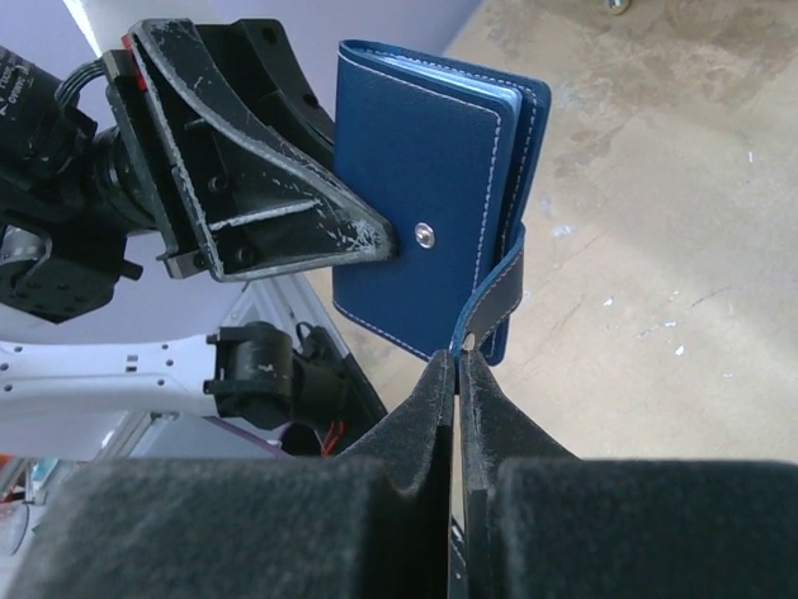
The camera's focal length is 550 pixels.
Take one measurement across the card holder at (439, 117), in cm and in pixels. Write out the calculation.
Physical size ≈ 10.5 cm
Edges: (404, 349), (447, 60)
Apparent size = sqrt((447 - 404)^2 + (349 - 60)^2) = 292 px
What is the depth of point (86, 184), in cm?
26.2
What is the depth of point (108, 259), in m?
0.30
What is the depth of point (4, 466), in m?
1.28
